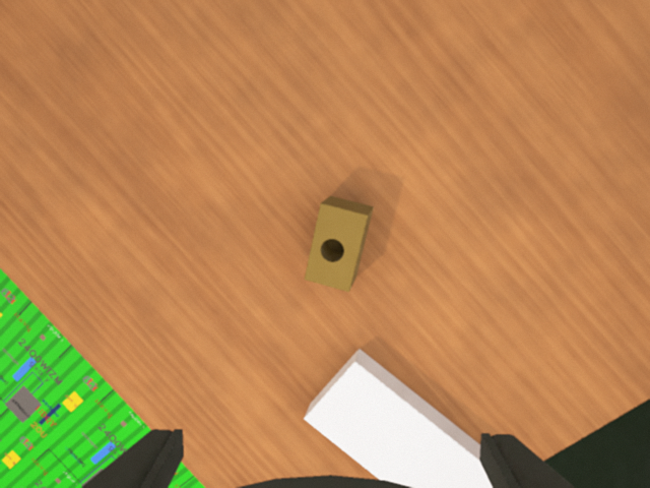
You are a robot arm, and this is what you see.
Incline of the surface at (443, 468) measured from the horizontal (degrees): 0
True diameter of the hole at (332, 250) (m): 0.019
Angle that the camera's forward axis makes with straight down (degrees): 18
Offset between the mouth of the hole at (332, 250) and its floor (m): 0.031
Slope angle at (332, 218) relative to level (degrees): 0
